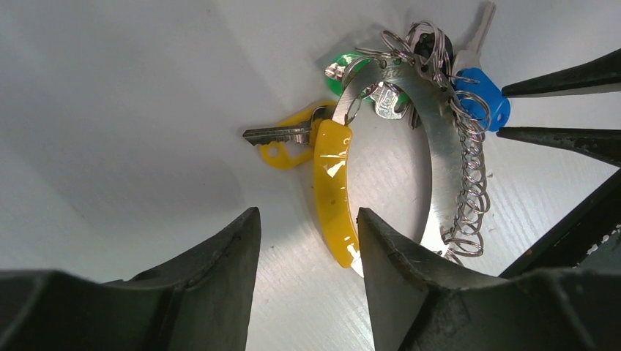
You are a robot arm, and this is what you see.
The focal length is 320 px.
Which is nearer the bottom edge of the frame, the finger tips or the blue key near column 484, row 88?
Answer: the finger tips
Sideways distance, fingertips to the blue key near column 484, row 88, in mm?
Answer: 100 millimeters right
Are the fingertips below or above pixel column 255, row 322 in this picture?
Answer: above
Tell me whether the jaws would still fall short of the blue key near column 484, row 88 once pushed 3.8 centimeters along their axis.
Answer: yes
